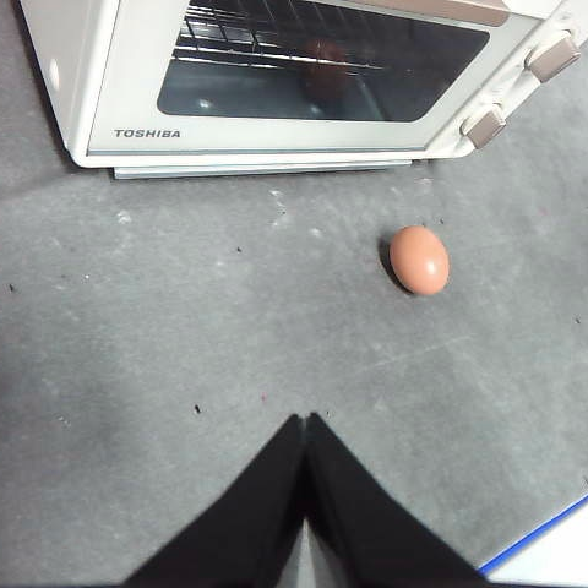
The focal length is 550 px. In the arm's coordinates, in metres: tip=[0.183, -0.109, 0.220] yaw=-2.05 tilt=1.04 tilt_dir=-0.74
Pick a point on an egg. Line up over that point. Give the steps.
Egg: at (417, 251)
Where the gripper would land: (141, 579)
Error right in the picture: about 0.168 m
Error up in the picture: about 0.236 m
Picture right, in the arm's axes = (cos(yaw), sin(yaw)) = (cos(-2.05), sin(-2.05)) = (-0.461, -0.887)
Picture up, in the arm's axes = (-sin(yaw), cos(yaw)) = (0.887, -0.461)
Move = error right * picture right + error up * picture up = 0.168 * (-0.461, -0.887) + 0.236 * (0.887, -0.461) = (0.132, -0.258) m
Target = tip + move = (0.183, -0.109) + (0.132, -0.258) = (0.315, -0.367) m
Distance to move = sqrt(0.132^2 + (-0.258)^2) = 0.290 m
Lined up already (within 0.02 m)? 0.290 >= 0.02, so no
